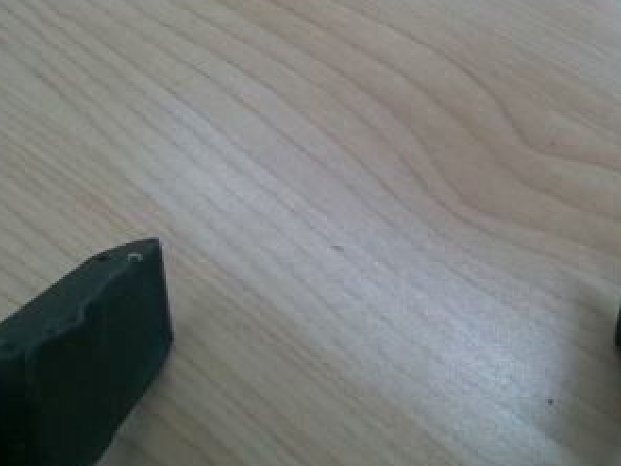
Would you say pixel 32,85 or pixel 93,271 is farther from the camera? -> pixel 32,85
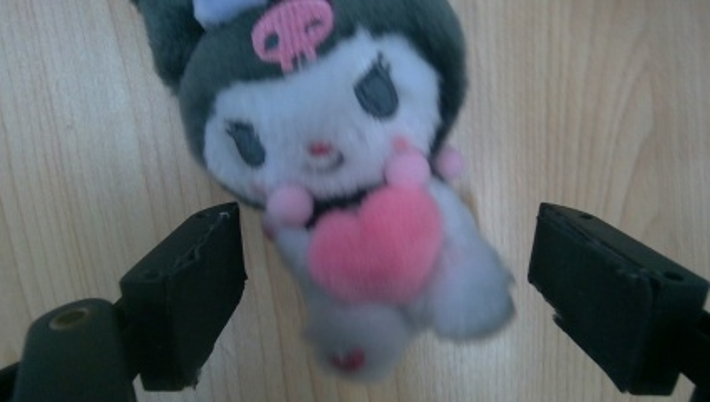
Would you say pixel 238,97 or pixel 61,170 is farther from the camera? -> pixel 61,170
